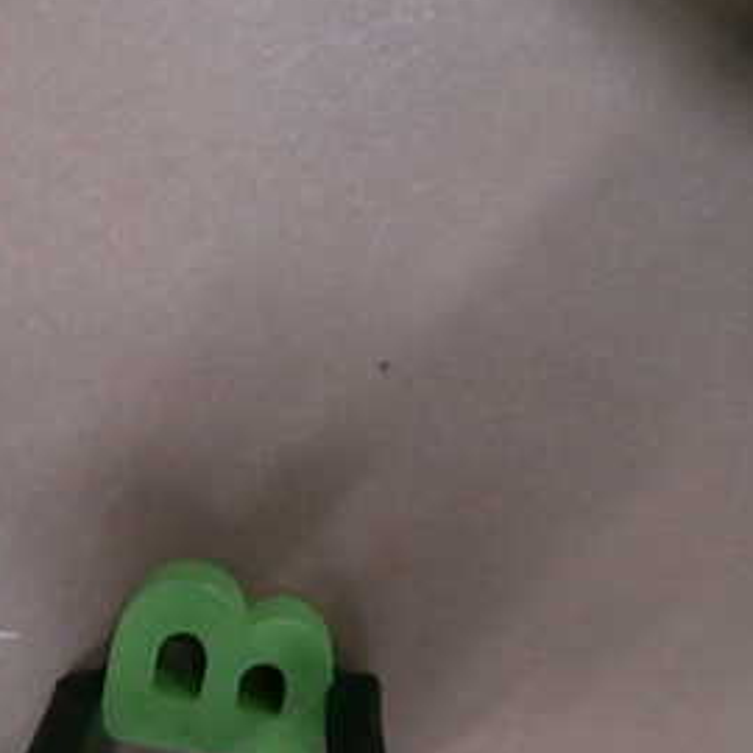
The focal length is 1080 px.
In the real world, how wide is the small green letter?

3.1 cm

Distance of the small green letter from the lens?

14.7 cm

